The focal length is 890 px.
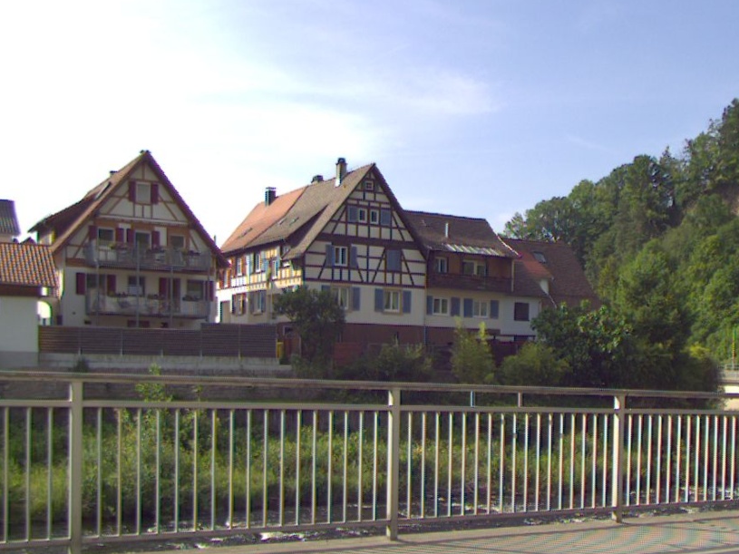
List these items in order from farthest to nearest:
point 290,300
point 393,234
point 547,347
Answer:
point 393,234 > point 547,347 > point 290,300

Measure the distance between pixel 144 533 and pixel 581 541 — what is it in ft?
11.2

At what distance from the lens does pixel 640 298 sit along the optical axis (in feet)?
203

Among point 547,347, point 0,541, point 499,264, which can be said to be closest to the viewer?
point 0,541

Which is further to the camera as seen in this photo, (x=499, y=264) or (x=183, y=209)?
(x=499, y=264)

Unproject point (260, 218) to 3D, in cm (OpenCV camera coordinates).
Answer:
(-773, -391, 6556)

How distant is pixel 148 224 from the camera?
55.0 metres

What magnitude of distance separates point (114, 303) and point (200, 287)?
5282mm

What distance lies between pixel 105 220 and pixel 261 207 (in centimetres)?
1682

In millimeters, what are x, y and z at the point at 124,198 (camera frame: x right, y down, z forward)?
(-14371, -4342, 54502)

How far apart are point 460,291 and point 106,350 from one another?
24901mm

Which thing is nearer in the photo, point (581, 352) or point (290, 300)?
point (290, 300)

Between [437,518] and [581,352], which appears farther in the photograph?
[581,352]

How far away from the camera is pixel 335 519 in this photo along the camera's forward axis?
267 inches

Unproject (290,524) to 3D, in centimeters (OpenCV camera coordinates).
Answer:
(-59, 177, 655)

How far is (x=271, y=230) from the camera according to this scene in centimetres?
5856

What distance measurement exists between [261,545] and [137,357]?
43.3 metres

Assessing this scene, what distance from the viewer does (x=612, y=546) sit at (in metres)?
6.75

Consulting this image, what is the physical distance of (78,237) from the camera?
5305 centimetres

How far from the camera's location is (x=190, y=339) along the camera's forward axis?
49460 mm

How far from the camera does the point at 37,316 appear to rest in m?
46.8

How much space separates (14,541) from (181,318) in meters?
50.8

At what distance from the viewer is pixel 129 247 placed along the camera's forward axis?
2090 inches
